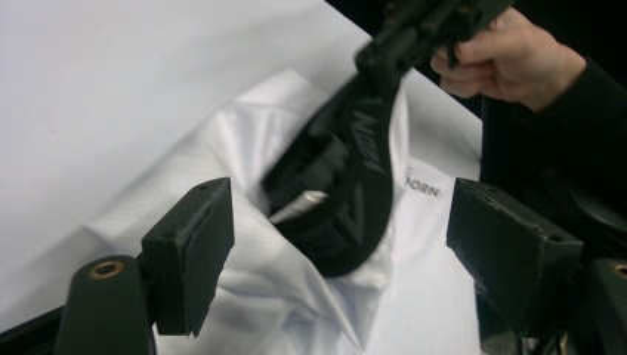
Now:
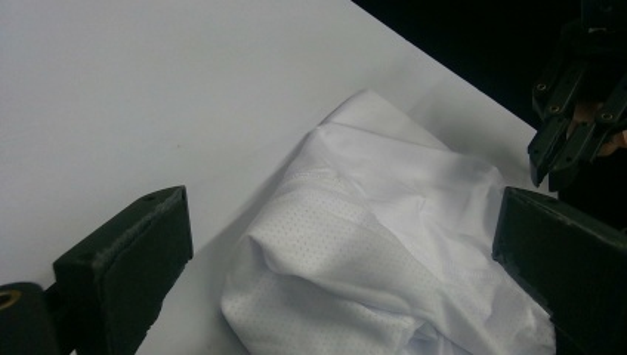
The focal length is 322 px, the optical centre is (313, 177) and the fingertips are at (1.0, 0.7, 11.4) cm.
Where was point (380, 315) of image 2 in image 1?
[246, 301]
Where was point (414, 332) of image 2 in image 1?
[289, 314]
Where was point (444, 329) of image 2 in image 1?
[312, 305]
